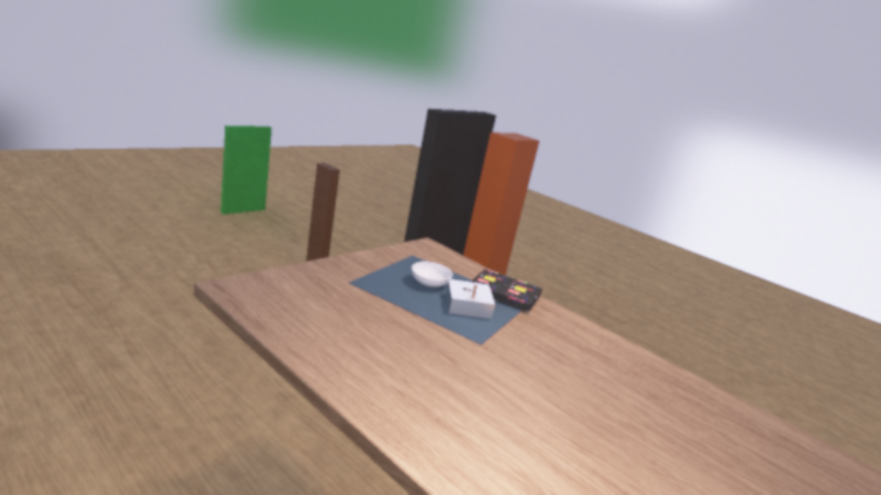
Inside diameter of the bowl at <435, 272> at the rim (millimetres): 82mm
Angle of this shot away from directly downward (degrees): 69°
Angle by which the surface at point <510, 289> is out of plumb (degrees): 89°
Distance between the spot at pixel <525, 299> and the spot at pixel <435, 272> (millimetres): 201mm
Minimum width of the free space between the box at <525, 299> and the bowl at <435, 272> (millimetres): 39mm
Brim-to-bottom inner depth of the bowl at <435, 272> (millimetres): 26mm
